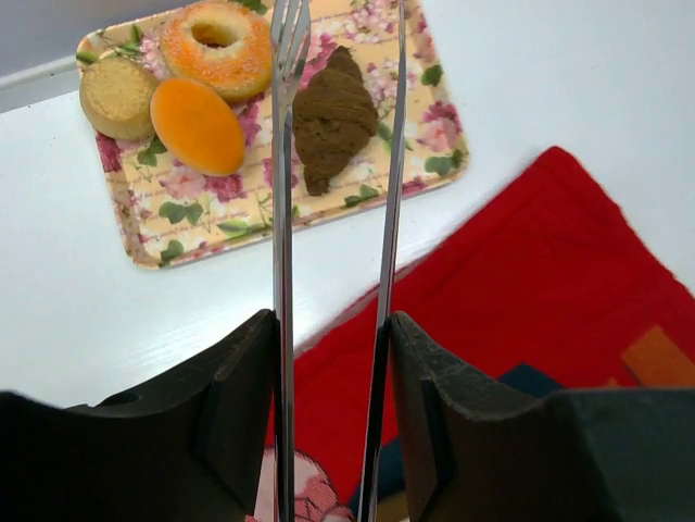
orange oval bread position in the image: <196, 125>
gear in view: No.
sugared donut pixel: <217, 44>
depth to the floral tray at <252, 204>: 0.359 m.
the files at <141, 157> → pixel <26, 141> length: Not in the image.
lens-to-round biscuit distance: 0.325 m.
